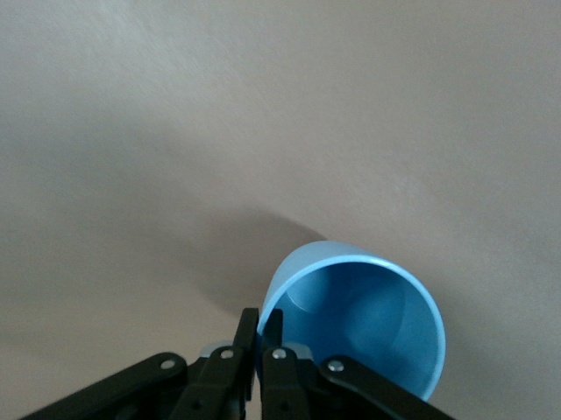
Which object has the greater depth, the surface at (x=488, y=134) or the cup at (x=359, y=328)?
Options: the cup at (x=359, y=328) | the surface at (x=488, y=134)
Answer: the surface at (x=488, y=134)
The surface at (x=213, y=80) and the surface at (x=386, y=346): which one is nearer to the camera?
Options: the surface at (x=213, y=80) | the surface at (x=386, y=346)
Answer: the surface at (x=386, y=346)
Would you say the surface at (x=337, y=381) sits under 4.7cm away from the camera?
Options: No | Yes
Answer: No
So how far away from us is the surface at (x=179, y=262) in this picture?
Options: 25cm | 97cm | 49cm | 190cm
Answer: 25cm
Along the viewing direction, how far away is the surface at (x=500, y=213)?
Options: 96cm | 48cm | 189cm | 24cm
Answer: 24cm
